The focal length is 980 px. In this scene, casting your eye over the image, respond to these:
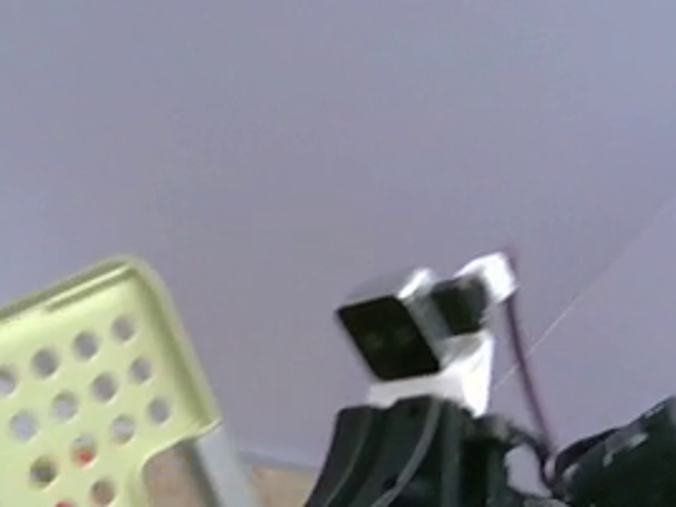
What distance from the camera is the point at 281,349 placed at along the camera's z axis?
3.350 feet

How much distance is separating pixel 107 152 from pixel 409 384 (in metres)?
0.473

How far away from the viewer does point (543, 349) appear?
1173 millimetres

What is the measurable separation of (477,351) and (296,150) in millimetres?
495

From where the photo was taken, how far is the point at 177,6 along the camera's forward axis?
0.754m

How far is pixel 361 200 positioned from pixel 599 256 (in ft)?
1.086

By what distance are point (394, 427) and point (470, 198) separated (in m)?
0.634

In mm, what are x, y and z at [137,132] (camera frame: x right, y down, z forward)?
(-163, -97, 806)

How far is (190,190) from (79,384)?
1.883 ft

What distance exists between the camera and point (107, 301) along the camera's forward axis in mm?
308

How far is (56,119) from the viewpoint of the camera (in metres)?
0.771

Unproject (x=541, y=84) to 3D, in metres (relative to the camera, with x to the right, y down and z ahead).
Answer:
(0.186, -0.153, 0.930)

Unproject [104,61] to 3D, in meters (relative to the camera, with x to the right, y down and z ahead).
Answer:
(-0.178, -0.144, 0.759)

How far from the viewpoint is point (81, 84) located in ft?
2.499

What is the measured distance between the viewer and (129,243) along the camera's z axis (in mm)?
867

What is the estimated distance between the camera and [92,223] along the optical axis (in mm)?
840

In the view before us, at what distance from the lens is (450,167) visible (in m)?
0.953

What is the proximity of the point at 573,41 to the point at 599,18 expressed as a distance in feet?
0.093
